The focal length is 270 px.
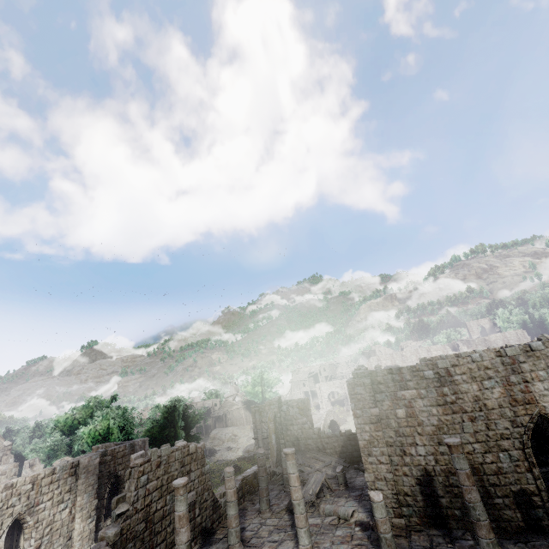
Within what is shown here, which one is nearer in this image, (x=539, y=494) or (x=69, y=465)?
(x=539, y=494)

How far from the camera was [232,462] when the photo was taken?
117 feet

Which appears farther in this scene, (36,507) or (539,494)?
(36,507)

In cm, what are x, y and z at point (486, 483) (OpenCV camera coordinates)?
(937, 922, 1212)

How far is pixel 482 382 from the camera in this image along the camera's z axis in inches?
518

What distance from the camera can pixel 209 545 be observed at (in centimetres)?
1370

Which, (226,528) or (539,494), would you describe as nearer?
(539,494)

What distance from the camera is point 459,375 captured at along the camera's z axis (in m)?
13.6

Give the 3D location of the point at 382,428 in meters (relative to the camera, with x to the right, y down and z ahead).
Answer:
(5.50, 7.87, 14.03)

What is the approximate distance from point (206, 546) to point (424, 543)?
10.2m

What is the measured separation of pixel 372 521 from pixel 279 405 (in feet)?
44.0

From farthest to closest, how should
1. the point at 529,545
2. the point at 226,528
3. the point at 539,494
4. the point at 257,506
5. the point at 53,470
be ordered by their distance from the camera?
the point at 53,470, the point at 257,506, the point at 226,528, the point at 539,494, the point at 529,545

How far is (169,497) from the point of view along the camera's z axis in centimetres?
1327

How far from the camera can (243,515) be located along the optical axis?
53.8 feet

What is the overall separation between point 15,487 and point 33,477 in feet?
3.19

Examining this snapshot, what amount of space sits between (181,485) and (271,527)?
710 centimetres

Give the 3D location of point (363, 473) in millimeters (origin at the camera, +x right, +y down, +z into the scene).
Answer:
(6368, 14304, 19688)

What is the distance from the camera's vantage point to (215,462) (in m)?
39.7

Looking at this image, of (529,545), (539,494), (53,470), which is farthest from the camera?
(53,470)

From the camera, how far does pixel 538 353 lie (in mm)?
12641

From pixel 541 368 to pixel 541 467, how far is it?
7389mm

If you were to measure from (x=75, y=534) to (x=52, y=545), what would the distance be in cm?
139

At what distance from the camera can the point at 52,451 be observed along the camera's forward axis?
35469 millimetres
